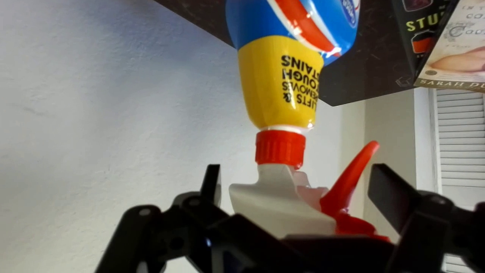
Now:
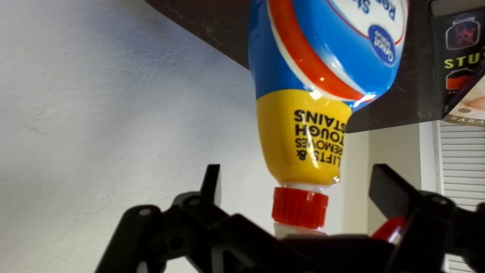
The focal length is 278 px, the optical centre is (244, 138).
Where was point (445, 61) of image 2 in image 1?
[407, 24]
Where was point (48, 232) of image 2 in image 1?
[49, 205]
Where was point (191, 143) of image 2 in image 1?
[183, 122]
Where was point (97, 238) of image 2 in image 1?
[95, 211]
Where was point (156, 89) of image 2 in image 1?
[146, 70]
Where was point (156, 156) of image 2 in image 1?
[149, 134]
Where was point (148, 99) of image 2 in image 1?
[138, 79]
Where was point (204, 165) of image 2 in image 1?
[197, 143]
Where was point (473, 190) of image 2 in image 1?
[468, 163]
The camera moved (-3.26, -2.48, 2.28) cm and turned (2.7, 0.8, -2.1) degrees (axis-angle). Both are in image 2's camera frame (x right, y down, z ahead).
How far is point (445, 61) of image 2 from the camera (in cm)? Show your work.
In image 1: (407, 24)
Lens distortion: small
Corrected for the turn = (407, 24) rotated by (-2.7, -0.8, 2.1) degrees = (403, 46)
Shift in x = 403 − 445 = -42 px
Pixels from centre = 403 − 244 = 159 px
Depth = (focal length × move right − pixels from centre × move ahead) ÷ shift = (278 × (-3.26) − 159 × 2.28) ÷ (-42) = (-906.28 − 362.52) ÷ (-42) = -1268.8 ÷ (-42) = 30.2 cm
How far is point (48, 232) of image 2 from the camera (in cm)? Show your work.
In image 1: (49, 205)
Lens distortion: small
Corrected for the turn = (49, 205) rotated by (-2.7, -0.8, 2.1) degrees = (38, 212)
Shift in y = 212 − 232 = -20 px
Pixels from centre = 212 − 138 = 74 px
Depth = (focal length × move down − pixels from centre × move ahead) ÷ shift = (278 × (-2.48) − 74 × 2.28) ÷ (-20) = (-689.44 − 168.72) ÷ (-20) = -858.16 ÷ (-20) = 42.9 cm
